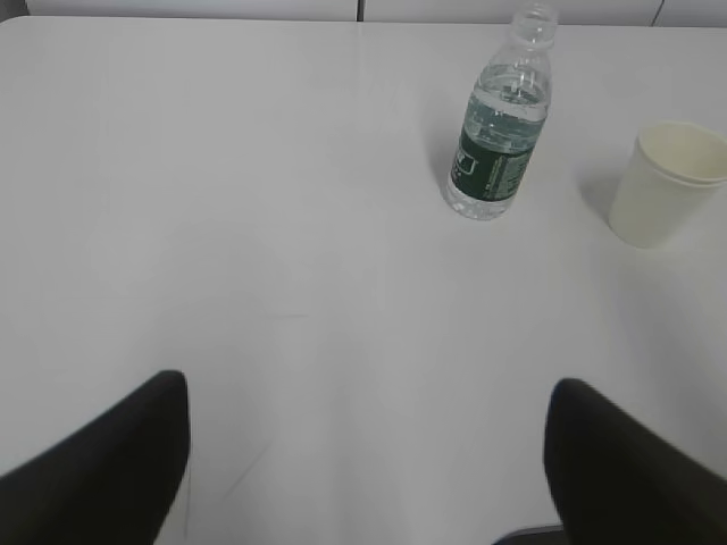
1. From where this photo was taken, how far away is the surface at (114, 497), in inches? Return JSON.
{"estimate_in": 3.4}
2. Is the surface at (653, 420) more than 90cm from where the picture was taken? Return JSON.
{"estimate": false}
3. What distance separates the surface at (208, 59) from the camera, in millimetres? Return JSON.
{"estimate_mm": 593}
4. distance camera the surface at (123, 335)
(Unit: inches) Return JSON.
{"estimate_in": 15.0}
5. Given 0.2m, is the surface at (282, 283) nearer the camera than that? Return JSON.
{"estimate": false}
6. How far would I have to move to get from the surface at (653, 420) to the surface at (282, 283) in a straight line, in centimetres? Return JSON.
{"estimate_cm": 27.1}
